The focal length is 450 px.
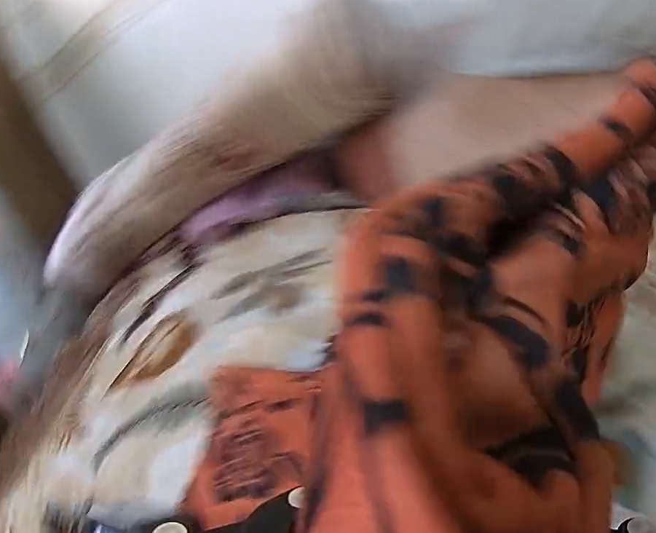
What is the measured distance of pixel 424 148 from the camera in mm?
526

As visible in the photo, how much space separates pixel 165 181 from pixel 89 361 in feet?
0.969

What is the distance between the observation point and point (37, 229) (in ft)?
3.190

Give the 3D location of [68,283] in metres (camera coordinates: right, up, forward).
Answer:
(-0.499, -0.025, 0.758)

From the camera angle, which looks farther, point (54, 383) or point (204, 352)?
point (54, 383)

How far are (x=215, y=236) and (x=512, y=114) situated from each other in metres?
0.428

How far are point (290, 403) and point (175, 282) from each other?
1.234 ft

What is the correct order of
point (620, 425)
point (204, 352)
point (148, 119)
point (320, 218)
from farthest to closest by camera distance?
point (148, 119) > point (320, 218) > point (204, 352) > point (620, 425)

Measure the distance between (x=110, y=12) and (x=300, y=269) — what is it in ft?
2.697

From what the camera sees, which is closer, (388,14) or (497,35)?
(497,35)

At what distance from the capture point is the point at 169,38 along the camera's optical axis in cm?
84.9

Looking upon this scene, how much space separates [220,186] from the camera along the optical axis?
564 millimetres

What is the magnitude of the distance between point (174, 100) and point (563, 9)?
2.797 feet

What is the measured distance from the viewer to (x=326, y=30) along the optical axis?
0.397 meters

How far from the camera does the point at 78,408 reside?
519 mm

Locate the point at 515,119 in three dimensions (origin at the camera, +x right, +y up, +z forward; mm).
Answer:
(207, 170, 460)

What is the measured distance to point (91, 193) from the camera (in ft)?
2.241

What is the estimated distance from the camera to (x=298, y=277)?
1.723 ft

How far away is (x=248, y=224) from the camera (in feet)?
2.056

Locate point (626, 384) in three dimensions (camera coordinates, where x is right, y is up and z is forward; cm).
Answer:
(20.1, -8.0, 25.0)

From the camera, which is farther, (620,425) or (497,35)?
(497,35)

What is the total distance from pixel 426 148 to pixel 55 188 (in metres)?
0.971

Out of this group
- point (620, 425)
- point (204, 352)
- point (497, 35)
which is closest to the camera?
point (620, 425)
